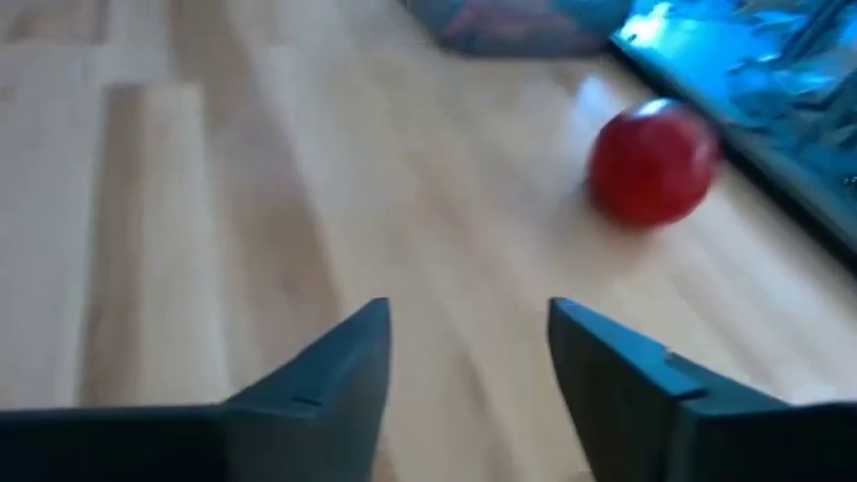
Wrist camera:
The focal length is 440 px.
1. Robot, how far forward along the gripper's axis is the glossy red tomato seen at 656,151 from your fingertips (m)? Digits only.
0.136
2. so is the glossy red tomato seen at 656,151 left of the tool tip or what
No.
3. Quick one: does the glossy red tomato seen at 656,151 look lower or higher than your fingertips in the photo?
Higher.
